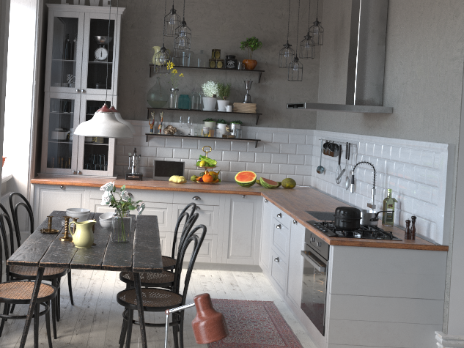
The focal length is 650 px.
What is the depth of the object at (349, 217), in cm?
446.6
